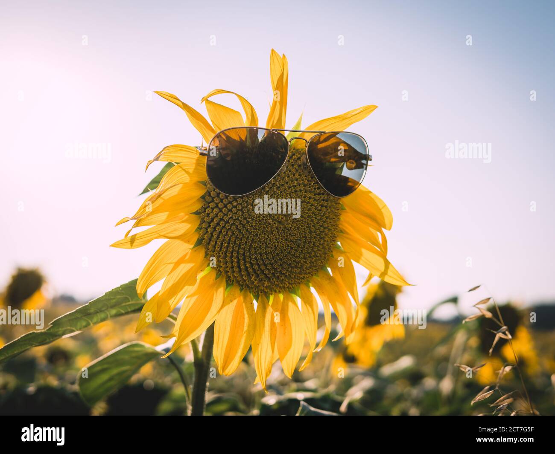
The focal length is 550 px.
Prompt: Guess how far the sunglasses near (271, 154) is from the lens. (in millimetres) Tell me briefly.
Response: 429 mm or so.

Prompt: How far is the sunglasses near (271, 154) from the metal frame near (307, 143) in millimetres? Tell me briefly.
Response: Somewhere around 35 mm.

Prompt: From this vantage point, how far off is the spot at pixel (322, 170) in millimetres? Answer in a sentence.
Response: I'd say 451 mm.

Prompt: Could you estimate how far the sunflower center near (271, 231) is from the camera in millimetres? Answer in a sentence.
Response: It's 436 mm away.

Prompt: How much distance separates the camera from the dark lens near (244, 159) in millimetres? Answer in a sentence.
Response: That's 422 mm.

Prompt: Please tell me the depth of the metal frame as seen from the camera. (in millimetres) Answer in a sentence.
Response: It's about 444 mm away.

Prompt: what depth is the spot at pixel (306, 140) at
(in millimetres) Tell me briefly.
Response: Roughly 448 mm from the viewpoint.

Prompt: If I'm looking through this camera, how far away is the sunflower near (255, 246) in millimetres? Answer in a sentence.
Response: That's 436 mm.

